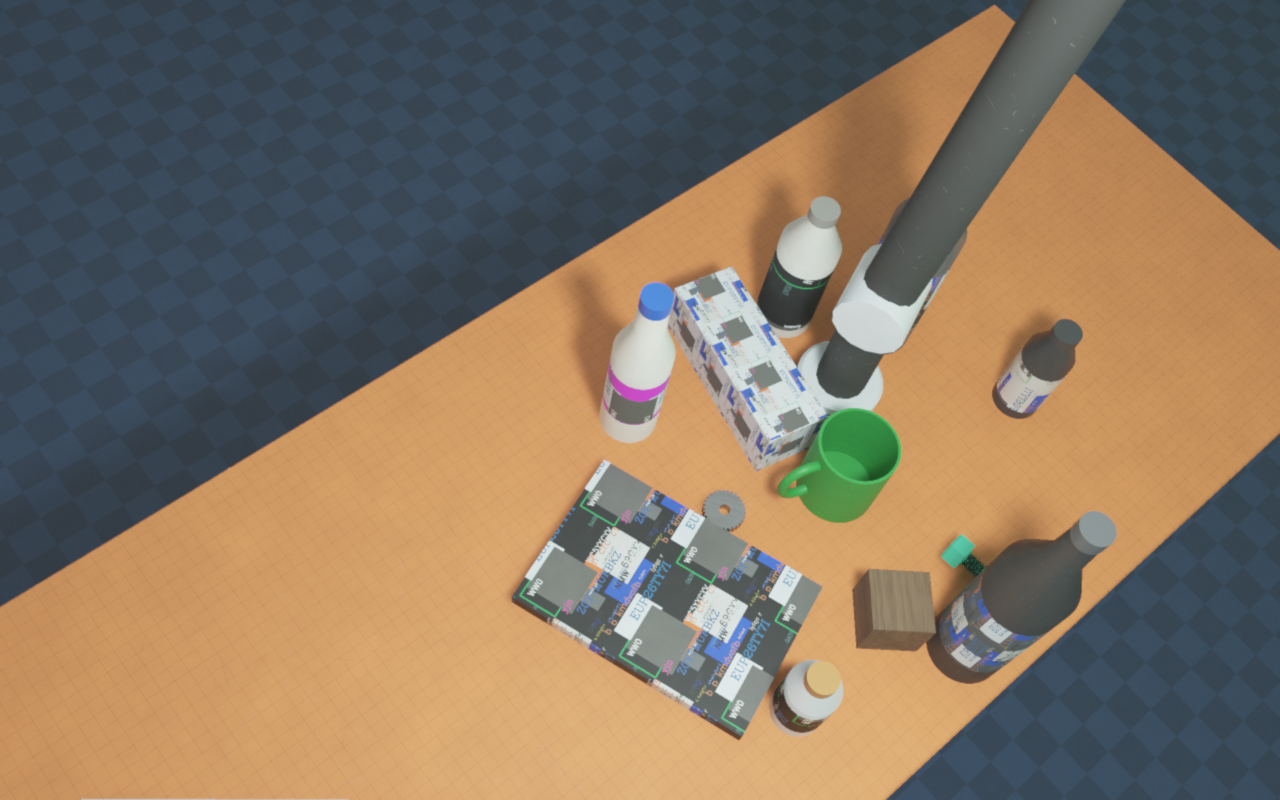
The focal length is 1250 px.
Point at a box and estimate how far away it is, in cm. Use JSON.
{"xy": [745, 368], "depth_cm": 127.1}
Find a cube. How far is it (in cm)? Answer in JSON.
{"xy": [893, 610], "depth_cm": 117.6}
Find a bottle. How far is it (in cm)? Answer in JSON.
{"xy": [1037, 370], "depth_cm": 128.2}
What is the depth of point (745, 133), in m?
2.355
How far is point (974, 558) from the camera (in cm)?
125.2
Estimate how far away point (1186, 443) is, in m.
1.375
